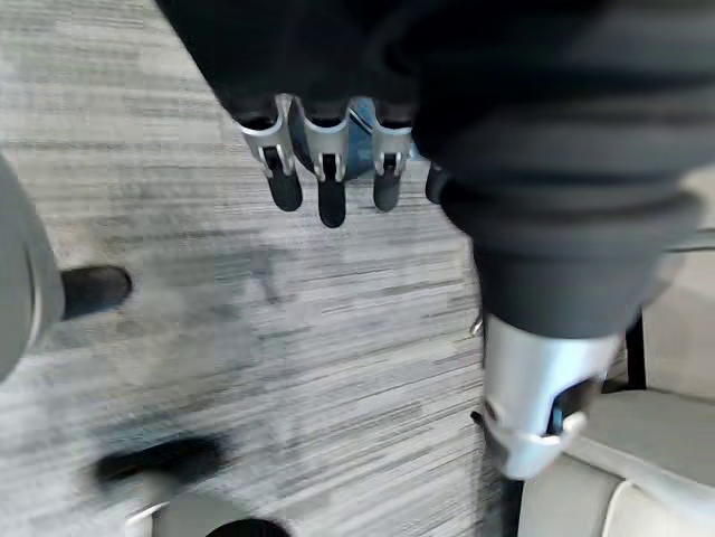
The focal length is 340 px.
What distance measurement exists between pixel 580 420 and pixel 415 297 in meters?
0.670

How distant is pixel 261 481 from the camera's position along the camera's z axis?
23.55 inches

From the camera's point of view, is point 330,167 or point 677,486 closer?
point 330,167

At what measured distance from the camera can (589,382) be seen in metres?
0.063

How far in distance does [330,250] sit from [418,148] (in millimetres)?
585

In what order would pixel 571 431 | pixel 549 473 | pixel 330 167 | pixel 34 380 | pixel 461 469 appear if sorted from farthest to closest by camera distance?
pixel 461 469, pixel 549 473, pixel 34 380, pixel 330 167, pixel 571 431

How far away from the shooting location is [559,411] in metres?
0.067

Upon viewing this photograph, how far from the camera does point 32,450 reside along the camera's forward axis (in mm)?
447

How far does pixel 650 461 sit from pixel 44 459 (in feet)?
2.821

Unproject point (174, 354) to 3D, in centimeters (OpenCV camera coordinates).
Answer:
(-30.2, 12.0, 52.8)

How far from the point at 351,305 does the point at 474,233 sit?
2.009 ft

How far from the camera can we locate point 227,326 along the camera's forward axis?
56.2 cm

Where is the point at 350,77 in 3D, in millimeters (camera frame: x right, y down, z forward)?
(-3, -37, 62)

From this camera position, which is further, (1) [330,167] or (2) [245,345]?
(2) [245,345]

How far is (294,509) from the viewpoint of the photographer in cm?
62.7

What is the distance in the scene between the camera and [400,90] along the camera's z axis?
0.060 m

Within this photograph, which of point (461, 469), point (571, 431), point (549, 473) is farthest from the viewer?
point (461, 469)

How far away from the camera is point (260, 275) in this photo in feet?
1.908

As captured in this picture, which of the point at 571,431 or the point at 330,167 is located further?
the point at 330,167

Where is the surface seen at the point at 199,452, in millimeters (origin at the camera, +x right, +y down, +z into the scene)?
(-273, 283, 546)

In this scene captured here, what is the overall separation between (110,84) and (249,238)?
0.280m

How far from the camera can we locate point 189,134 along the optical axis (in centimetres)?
52.3

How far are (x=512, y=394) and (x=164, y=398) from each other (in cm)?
59.3
